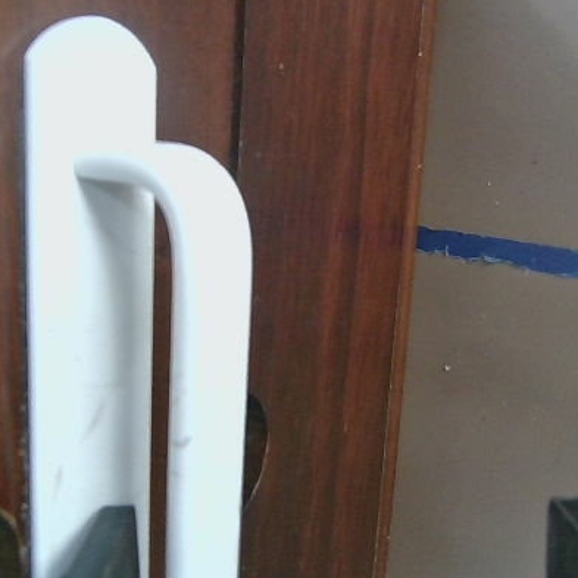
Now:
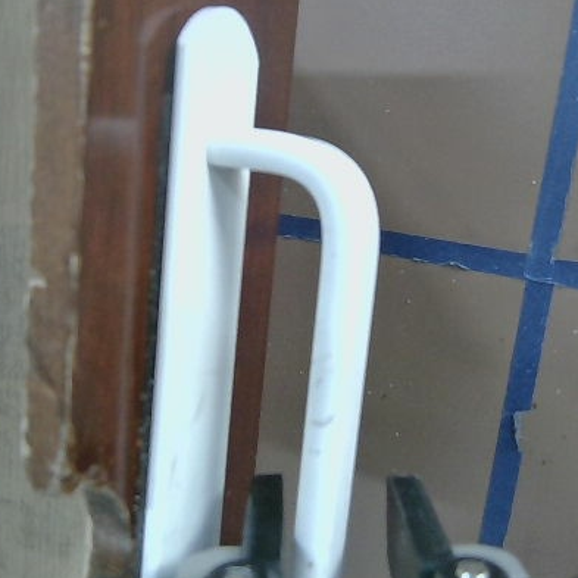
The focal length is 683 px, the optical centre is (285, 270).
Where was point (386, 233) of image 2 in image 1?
out of view
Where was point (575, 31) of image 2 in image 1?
out of view
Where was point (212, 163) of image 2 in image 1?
moved
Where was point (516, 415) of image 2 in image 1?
out of view
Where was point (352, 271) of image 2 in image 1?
moved
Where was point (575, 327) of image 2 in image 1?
out of view
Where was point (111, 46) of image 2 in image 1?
moved
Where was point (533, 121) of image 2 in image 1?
out of view
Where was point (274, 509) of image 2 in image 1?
on the gripper
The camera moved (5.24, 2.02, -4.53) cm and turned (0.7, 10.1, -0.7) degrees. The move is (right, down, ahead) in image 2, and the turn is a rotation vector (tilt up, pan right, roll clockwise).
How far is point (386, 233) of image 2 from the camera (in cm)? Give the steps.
In image 1: out of view, so can't triangulate
Depth: about 27.3 cm
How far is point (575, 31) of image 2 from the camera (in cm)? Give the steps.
In image 1: out of view, so can't triangulate
Depth: about 23.8 cm
